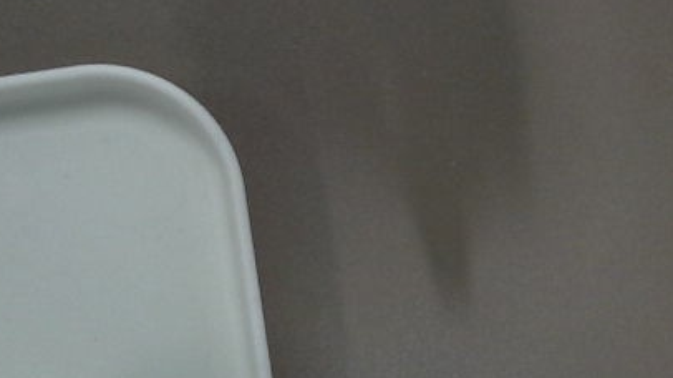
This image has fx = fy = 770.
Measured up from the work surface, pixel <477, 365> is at 0.0cm.
